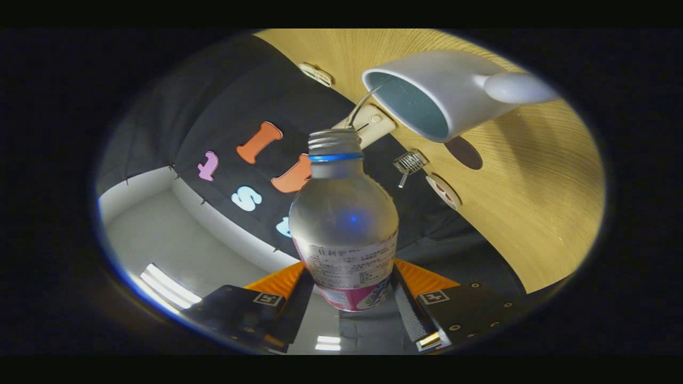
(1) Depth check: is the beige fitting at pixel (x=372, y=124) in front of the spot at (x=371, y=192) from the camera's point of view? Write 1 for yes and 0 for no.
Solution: 0
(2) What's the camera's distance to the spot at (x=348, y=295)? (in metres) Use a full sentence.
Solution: The distance between the lens and the spot at (x=348, y=295) is 0.106 metres.
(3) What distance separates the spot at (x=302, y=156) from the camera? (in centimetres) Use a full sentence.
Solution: The estimated depth of the spot at (x=302, y=156) from the camera is 74.3 centimetres.
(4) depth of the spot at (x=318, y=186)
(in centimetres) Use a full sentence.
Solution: The camera is separated from the spot at (x=318, y=186) by 9.0 centimetres.
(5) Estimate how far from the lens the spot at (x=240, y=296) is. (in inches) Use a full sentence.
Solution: The spot at (x=240, y=296) has a depth from the camera of 2.7 inches.
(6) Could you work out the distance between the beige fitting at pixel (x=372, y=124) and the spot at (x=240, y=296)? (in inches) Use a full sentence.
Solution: The beige fitting at pixel (x=372, y=124) and the spot at (x=240, y=296) sit about 18.4 inches from each other.
